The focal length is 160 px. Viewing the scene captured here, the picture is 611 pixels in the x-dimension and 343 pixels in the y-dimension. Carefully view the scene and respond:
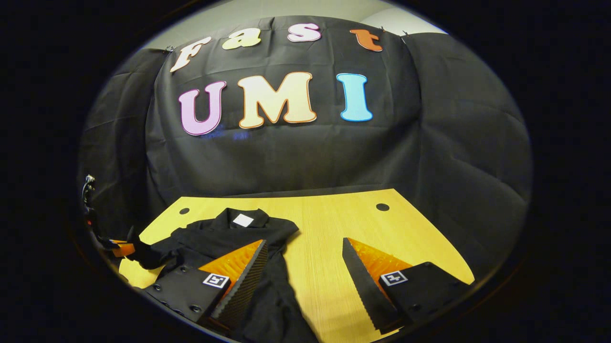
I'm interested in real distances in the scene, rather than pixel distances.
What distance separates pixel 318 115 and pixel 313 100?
0.079 m

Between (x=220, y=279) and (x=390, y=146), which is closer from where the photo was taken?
(x=220, y=279)

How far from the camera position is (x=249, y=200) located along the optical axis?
2.116ft

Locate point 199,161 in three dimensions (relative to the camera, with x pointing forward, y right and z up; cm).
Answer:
(68.0, -52.8, 14.8)

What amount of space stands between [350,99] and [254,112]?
17.26 inches

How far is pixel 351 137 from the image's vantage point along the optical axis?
678 millimetres

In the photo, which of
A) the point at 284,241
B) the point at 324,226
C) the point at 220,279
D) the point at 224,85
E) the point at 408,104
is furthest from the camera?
the point at 408,104

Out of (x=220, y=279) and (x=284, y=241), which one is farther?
(x=284, y=241)

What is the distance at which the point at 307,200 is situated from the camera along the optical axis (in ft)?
2.014

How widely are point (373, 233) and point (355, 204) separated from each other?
178mm

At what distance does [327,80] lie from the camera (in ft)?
1.830

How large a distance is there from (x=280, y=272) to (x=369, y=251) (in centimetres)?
25.1

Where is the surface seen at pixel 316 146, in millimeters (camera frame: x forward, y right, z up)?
(689, 67, 206)

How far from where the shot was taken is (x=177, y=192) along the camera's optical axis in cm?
75.2

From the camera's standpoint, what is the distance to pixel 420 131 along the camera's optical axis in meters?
0.688

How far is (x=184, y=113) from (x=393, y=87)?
3.600 feet

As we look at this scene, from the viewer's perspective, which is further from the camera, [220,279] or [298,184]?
[298,184]

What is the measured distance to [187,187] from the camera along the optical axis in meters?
0.741

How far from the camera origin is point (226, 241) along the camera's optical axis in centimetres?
37.1

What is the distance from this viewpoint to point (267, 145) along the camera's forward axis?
675 millimetres

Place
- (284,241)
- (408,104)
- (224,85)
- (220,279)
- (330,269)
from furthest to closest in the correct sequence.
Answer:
(408,104) → (224,85) → (284,241) → (330,269) → (220,279)

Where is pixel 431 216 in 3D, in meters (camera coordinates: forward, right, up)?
(0.710, 0.807, -0.215)

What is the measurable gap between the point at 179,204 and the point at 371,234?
82.5 cm
